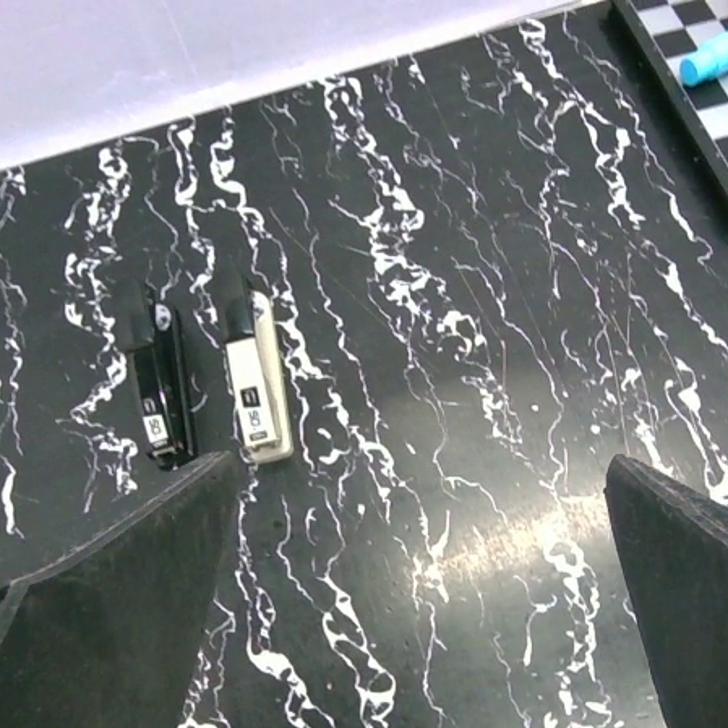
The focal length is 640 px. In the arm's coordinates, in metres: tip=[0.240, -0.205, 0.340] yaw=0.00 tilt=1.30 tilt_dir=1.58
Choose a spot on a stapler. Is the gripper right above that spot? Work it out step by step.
Stapler: at (258, 398)
Where the gripper would land: (437, 613)
Error right in the picture ≈ -0.131 m
Error up in the picture ≈ 0.148 m
Picture right, in the arm's axes = (cos(yaw), sin(yaw)) = (cos(0.00), sin(0.00)) = (1.000, 0.000)
Picture up, in the arm's axes = (-sin(yaw), cos(yaw)) = (0.000, 1.000)
Move = error right * picture right + error up * picture up = -0.131 * (1.000, 0.000) + 0.148 * (0.000, 1.000) = (-0.131, 0.148) m
Goal = tip + move = (0.240, -0.205) + (-0.131, 0.148) = (0.109, -0.057) m
Length of the move = sqrt((-0.131)^2 + 0.148^2) = 0.198 m
Lined up (within 0.02 m)? 0.198 >= 0.02, so no
